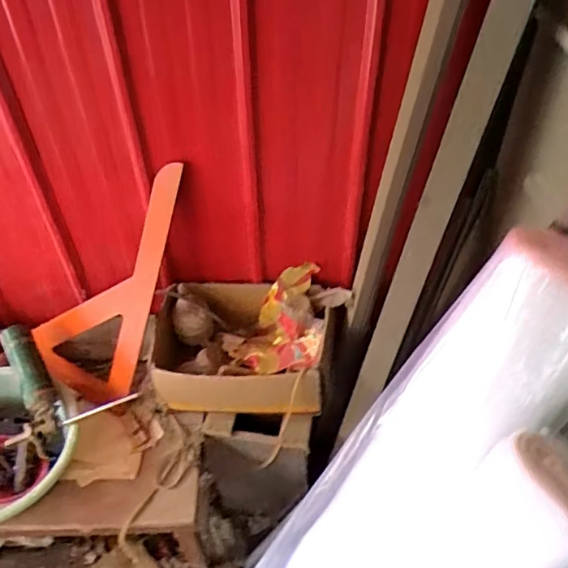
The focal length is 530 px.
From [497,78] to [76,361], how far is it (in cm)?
115.0

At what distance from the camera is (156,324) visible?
1.351m

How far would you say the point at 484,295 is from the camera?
2.057ft

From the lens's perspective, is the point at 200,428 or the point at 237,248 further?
the point at 237,248

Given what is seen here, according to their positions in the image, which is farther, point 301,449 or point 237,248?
point 237,248

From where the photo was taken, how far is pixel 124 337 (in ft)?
4.063

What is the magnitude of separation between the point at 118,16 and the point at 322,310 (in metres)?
0.718

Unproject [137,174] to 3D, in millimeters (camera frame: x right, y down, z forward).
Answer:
(-319, -238, 1146)

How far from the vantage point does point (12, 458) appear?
44.05 inches

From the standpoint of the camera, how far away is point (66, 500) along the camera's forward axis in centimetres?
111.8

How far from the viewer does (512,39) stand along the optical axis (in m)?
0.783

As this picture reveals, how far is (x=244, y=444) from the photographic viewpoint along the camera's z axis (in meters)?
1.220

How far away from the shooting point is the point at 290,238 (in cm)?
141.7

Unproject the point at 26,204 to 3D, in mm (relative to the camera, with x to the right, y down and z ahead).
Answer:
(-577, -179, 1177)

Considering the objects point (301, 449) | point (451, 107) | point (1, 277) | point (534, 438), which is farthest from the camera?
point (1, 277)

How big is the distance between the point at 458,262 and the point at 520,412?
590 millimetres

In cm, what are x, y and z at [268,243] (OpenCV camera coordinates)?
(-4.1, -10.9, 142.5)

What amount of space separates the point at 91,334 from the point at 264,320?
43.2 cm

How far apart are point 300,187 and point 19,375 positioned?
78.1 cm

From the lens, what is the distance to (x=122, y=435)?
1.195 m

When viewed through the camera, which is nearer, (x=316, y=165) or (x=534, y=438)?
(x=534, y=438)

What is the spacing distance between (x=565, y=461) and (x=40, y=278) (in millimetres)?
1170

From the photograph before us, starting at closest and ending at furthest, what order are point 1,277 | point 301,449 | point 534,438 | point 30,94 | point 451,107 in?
point 534,438
point 451,107
point 30,94
point 301,449
point 1,277
